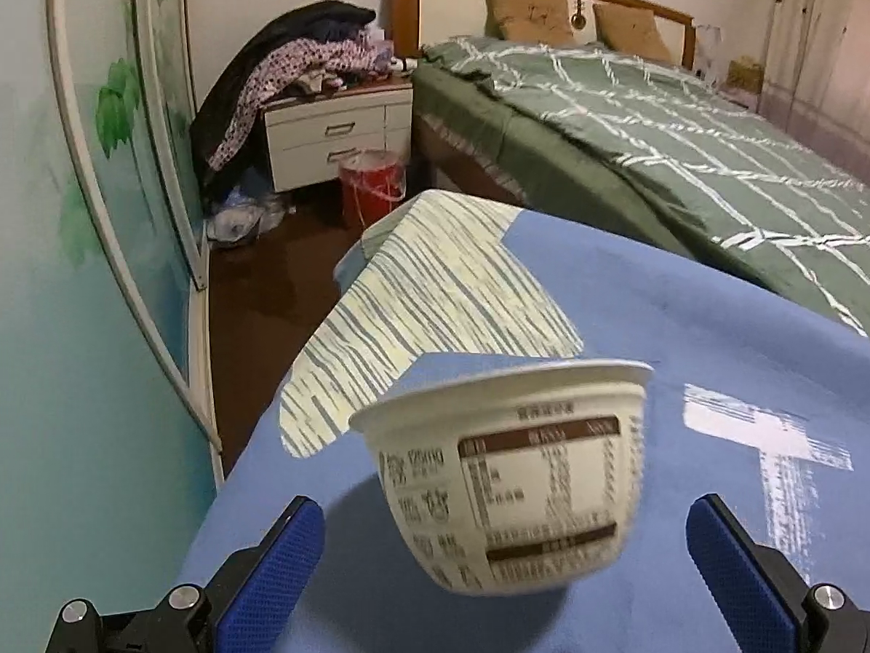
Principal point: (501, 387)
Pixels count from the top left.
Operator: camera frame is x right, y down, z forward. where is the white yogurt cup, in millimeters?
Robot: (3, 21, 97)
